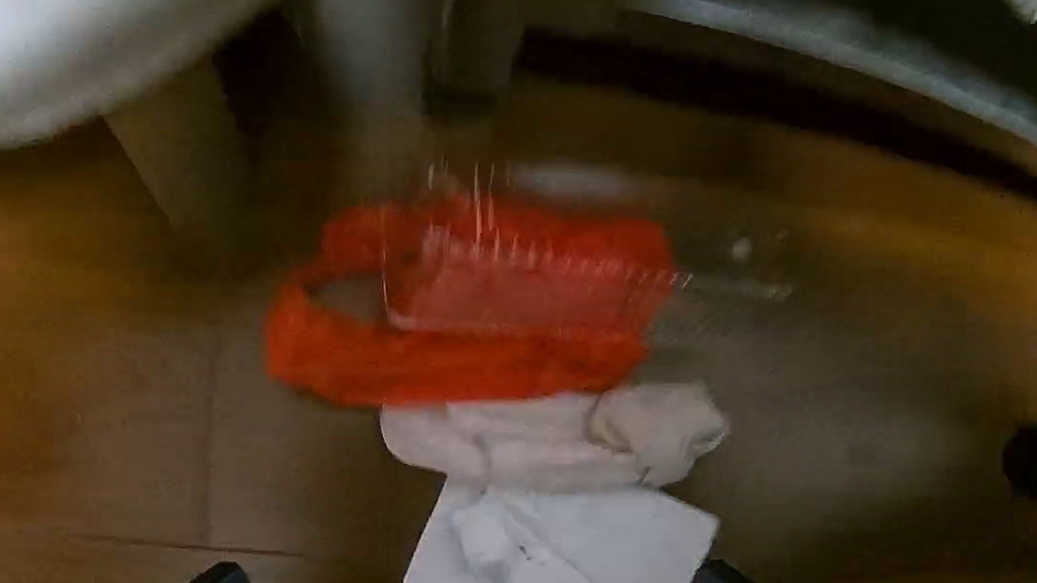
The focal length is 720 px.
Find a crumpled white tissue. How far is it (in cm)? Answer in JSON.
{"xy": [557, 441], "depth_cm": 30.0}
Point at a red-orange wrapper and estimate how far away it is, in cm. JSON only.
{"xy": [423, 356], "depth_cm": 28.0}
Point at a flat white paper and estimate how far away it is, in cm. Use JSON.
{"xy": [646, 541], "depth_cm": 31.5}
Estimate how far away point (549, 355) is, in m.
0.292
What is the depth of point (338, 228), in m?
0.319
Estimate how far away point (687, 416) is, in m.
0.305
